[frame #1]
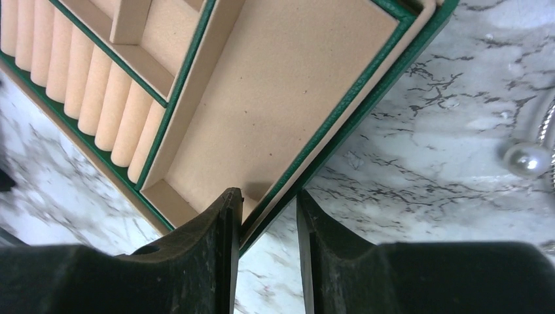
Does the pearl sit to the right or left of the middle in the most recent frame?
right

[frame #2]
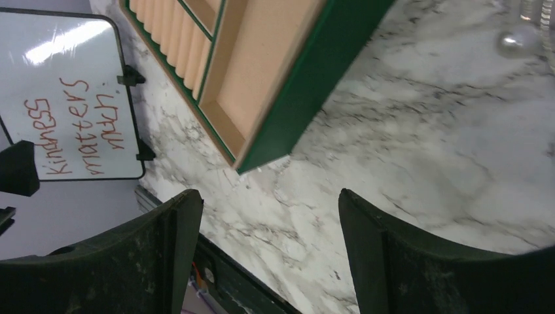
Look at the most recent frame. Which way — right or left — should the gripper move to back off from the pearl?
left

